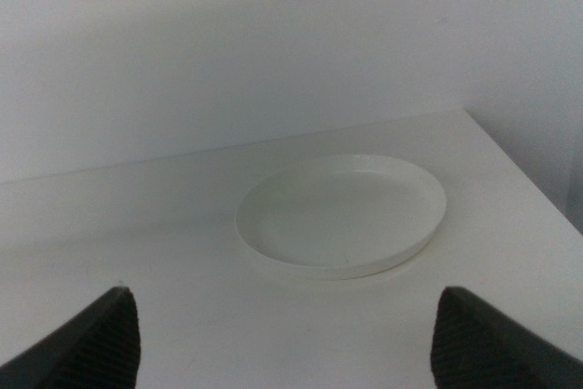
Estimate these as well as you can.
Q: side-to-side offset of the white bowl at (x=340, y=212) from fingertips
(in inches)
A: Right 2.7 in
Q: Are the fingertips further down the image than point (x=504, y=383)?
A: No
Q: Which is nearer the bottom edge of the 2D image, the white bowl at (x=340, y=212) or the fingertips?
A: The fingertips
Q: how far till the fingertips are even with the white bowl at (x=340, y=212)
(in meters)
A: 0.320 m
